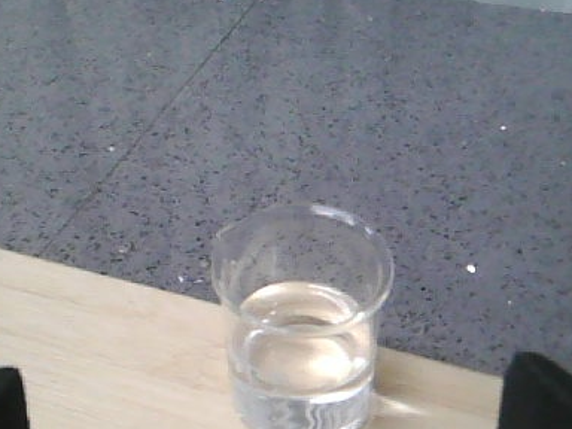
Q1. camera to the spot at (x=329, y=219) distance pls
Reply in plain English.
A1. The camera is 21.0 cm from the spot at (x=329, y=219).

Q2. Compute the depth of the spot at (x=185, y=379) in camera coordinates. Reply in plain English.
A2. Approximately 24.0 cm.

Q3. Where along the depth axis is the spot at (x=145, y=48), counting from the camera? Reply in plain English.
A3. Maybe 45.0 cm.

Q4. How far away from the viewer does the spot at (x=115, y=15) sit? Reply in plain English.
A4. About 48.4 cm from the camera.

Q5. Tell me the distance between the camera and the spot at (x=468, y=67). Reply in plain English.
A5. 43.1 cm or so.

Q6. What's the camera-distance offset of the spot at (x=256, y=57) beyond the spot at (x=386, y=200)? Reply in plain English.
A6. Depth difference is 10.4 cm.

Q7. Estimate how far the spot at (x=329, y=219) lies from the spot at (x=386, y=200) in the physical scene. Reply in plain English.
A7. ~13.3 cm

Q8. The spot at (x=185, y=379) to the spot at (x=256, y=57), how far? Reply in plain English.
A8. Roughly 25.2 cm in a straight line.

